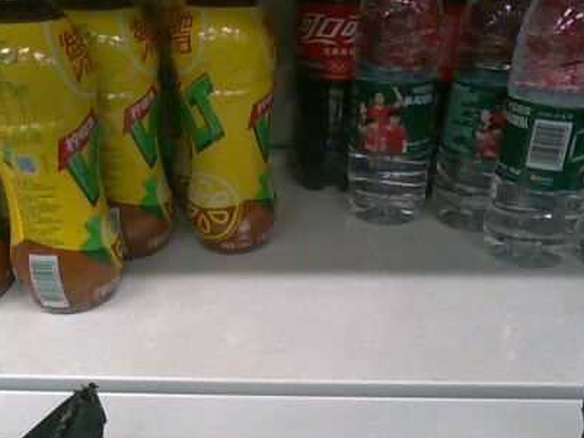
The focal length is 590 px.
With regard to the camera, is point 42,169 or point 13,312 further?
point 13,312

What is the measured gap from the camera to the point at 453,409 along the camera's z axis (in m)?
0.309

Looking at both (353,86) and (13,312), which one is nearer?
(13,312)

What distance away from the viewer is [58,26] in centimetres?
31.3

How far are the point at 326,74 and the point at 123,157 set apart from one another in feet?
0.628

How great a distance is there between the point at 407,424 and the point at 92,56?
28.7 cm

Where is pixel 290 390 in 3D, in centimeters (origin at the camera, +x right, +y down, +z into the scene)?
(-0.1, 9.6, 31.7)

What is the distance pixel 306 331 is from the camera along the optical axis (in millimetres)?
358

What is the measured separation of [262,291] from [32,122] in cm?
17.5

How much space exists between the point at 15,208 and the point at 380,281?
239 mm

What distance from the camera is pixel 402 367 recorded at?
327 millimetres

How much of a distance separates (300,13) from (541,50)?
20.2 cm

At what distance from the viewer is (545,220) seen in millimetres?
409

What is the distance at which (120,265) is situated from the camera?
381 mm

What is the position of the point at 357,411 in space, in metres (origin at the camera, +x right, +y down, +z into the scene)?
(0.035, 0.105, 0.309)

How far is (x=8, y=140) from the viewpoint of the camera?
0.316 m

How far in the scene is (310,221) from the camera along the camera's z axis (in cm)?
49.8

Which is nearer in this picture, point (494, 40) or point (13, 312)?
point (13, 312)

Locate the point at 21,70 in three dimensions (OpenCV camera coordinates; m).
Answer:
(-0.137, -0.074, 0.302)

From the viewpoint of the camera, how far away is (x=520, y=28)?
0.413 metres

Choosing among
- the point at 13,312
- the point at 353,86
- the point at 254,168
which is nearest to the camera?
the point at 13,312

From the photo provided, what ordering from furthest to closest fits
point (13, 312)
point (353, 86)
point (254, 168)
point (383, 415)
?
point (353, 86)
point (254, 168)
point (13, 312)
point (383, 415)
